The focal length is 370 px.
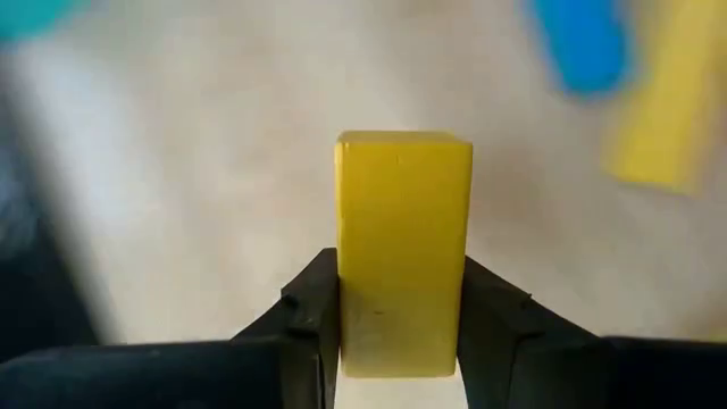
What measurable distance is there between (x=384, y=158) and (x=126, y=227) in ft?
0.920

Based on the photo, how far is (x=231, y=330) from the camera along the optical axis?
0.835 ft

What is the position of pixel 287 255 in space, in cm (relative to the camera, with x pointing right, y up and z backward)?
(-4.9, -2.9, -23.0)

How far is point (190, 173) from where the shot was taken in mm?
254

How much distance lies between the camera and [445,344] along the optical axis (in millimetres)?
90

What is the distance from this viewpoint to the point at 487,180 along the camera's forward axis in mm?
181

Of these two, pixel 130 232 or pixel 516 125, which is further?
pixel 130 232

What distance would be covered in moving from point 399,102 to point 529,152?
0.070 metres

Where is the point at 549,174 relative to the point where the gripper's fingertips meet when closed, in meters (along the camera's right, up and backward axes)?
(0.075, 0.035, -0.060)

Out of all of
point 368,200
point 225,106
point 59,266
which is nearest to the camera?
point 368,200

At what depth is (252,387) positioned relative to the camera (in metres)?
0.036

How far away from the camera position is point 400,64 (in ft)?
0.626

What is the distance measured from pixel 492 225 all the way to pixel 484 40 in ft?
0.292

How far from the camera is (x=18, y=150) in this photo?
12.17 inches

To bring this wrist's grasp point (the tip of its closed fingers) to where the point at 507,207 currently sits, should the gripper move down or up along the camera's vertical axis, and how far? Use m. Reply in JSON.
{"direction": "up", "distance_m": 0.020}

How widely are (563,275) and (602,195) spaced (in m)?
0.040

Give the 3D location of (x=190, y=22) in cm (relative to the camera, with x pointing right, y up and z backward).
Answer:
(-11.6, 12.3, -24.0)

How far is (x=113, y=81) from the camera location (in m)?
0.272

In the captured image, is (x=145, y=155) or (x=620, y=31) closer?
(x=620, y=31)

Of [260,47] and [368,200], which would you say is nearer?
[368,200]

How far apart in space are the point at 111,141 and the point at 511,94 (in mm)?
285

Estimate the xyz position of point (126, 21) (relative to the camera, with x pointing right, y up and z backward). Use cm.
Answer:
(-17.2, 13.5, -26.1)

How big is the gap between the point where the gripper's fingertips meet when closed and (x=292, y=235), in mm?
130

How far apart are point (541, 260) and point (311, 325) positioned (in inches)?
5.74

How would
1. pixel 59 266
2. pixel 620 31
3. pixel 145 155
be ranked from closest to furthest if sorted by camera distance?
pixel 620 31
pixel 145 155
pixel 59 266

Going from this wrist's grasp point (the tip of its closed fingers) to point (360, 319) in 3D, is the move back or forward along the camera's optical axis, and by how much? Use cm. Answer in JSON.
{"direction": "back", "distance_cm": 2.1}

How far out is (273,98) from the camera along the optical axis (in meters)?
0.222
